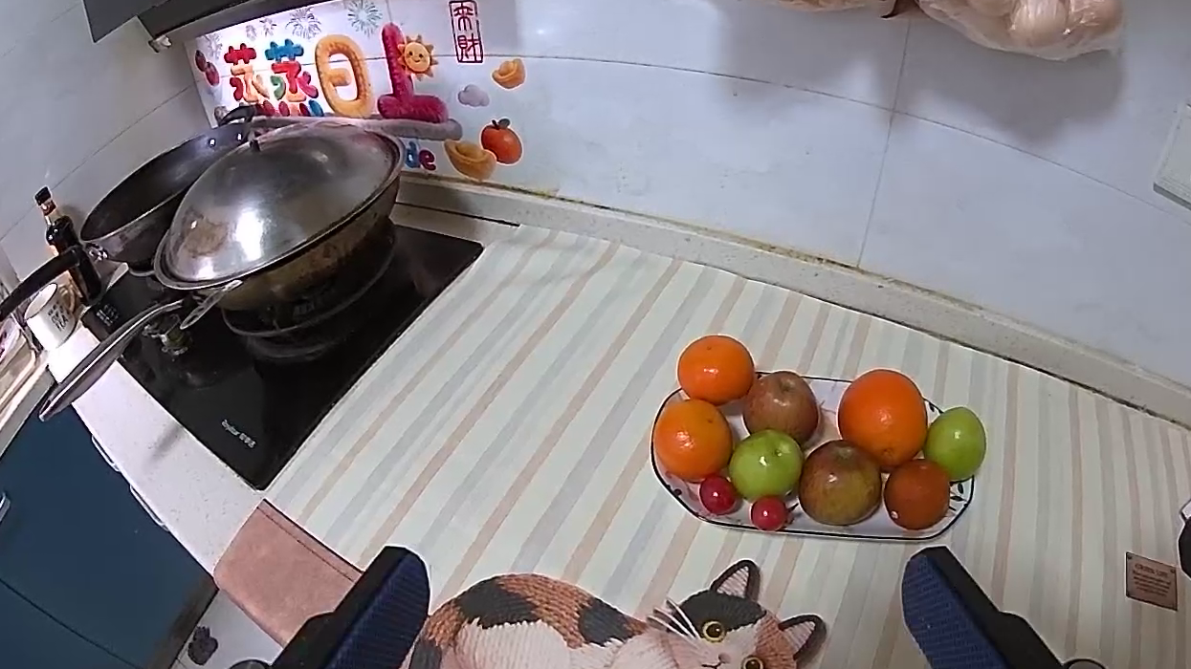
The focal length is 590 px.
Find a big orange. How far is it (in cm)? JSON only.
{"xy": [884, 419], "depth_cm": 43.0}
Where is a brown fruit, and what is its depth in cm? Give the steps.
Pixel: (841, 480)
Edge pixels: (838, 441), (838, 525)
Size in the image = 525 − 441 = 84 px
Real size ≈ 6.3 cm
Distance from the camera = focal length × real size ÷ size in the image = 590 × 6.3 ÷ 84 = 44.2 cm
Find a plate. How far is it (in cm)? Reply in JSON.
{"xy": [878, 527], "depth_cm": 43.1}
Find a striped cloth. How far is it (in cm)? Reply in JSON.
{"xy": [491, 445], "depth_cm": 50.3}
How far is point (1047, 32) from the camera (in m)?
0.284
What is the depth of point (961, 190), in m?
0.484
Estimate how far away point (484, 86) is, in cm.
61.0
